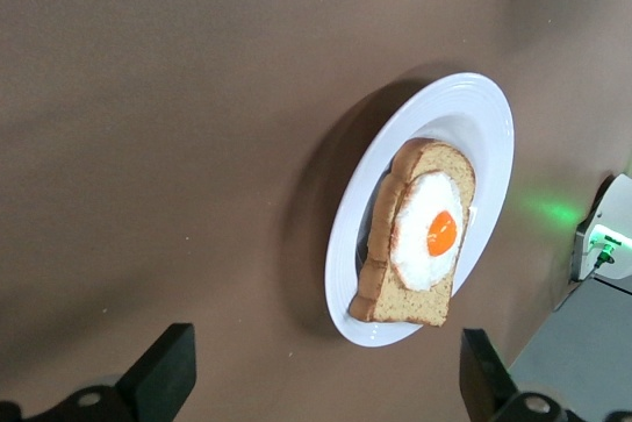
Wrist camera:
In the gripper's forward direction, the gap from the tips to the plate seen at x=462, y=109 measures 16.8 centimetres.
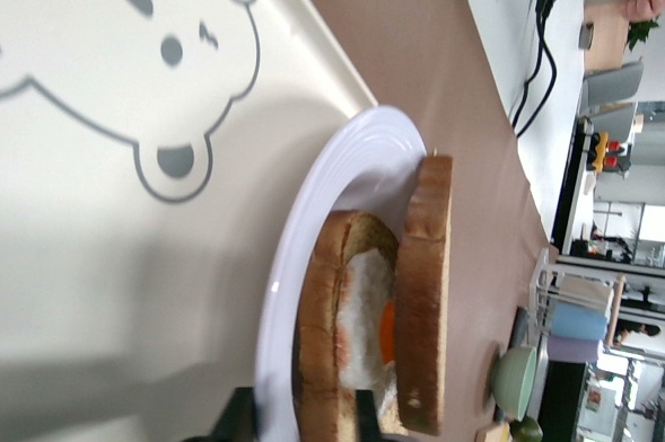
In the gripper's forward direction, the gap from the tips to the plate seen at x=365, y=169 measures 5.9 centimetres.
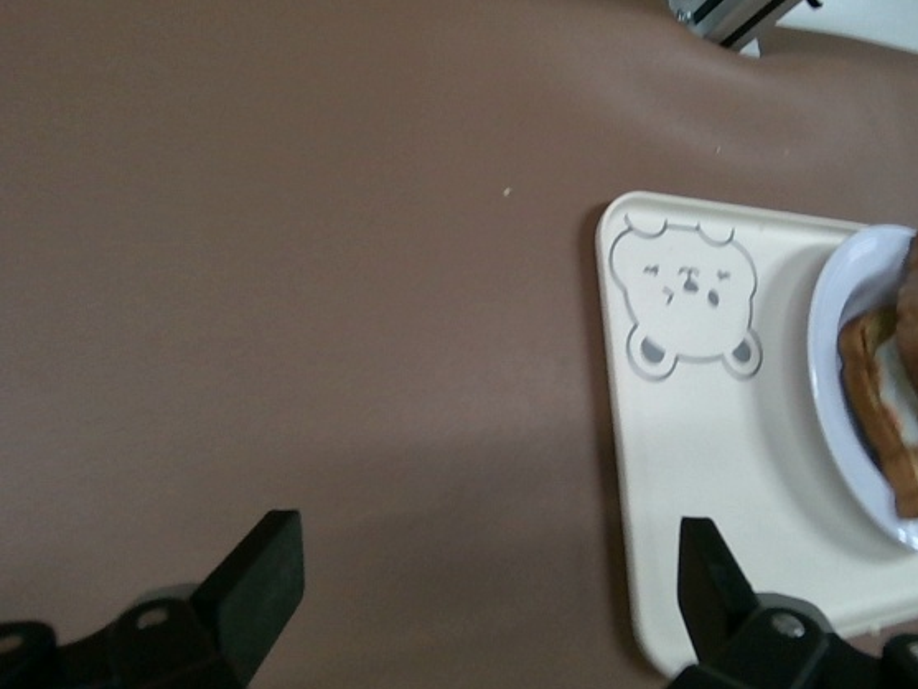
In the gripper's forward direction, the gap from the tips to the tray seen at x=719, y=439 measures 21.7 centimetres.
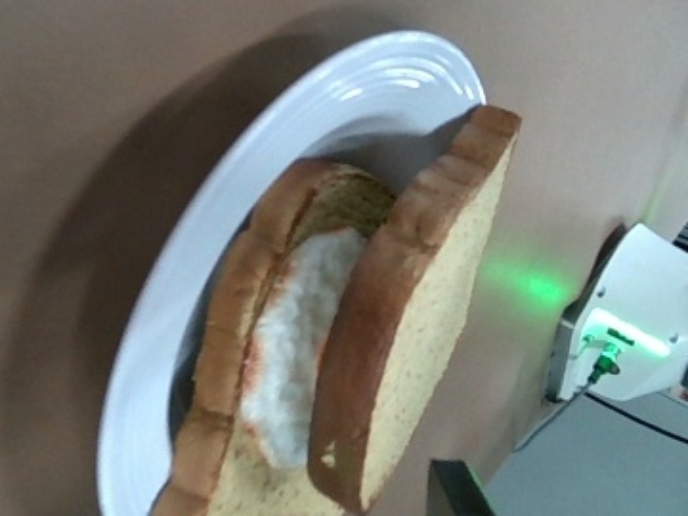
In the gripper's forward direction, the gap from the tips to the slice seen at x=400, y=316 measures 5.5 centimetres.
